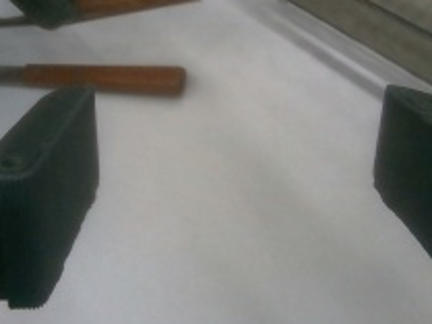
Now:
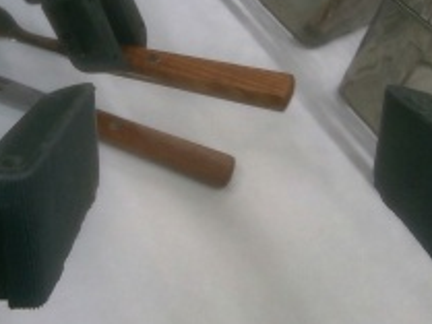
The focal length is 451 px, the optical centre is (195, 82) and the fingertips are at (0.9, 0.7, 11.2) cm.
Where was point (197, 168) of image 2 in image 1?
[153, 86]
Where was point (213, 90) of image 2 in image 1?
[144, 4]
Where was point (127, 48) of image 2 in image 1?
out of view
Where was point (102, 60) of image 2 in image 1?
[55, 12]
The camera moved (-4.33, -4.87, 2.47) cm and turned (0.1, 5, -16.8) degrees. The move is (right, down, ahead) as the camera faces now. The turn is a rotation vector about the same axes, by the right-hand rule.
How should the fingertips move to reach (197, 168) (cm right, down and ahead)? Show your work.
Same point in image 1: (153, 86)
Lens distortion: small
With the camera's turn undone = (153, 86) rotated by (-0.1, -5, 16.8) degrees = (114, 69)
Parallax in y = 69 - 168 = -99 px
Pixels from centre = 69 - 82 = -13 px
Depth = (focal length × move down - pixels from centre × move ahead) / parallax = (451 × (-4.87) - (-13) × 2.47) / (-99) = (-2196.37 - (-32.11)) / (-99) = -2164.26 / (-99) = 21.9 cm
Right of the camera = (x - centre x) × depth / focal length = (197 - 195) × 21.9 / 451 = 0.1 cm
Down from the camera = (y - centre y) × depth / focal length = (168 - 82) × 21.9 / 451 = 4.2 cm
Offset = (right, down, depth) - fingertips = (0.1, 4.2, 21.9) - (0.9, 0.7, 11.2) = (-0.8, 3.5, 10.7) cm
Between the fingers? no
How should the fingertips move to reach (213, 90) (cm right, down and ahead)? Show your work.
Same point in image 1: (144, 4)
Lens distortion: small
With the camera's turn undone = (144, 4) rotated by (-0.1, -5, 16.8) degrees = (129, -13)
Parallax in y = -13 - 90 = -103 px
Pixels from centre = -13 - 82 = -95 px
Depth = (focal length × move down - pixels from centre × move ahead) / parallax = (451 × (-4.87) - (-95) × 2.47) / (-103) = (-2196.37 - (-234.65)) / (-103) = -1961.72 / (-103) = 19.0 cm
Right of the camera = (x - centre x) × depth / focal length = (213 - 195) × 19.0 / 451 = 0.8 cm
Down from the camera = (y - centre y) × depth / focal length = (90 - 82) × 19.0 / 451 = 0.3 cm
Offset = (right, down, depth) - fingertips = (0.8, 0.3, 19.0) - (0.9, 0.7, 11.2) = (-0.1, -0.4, 7.8) cm
Between the fingers? no
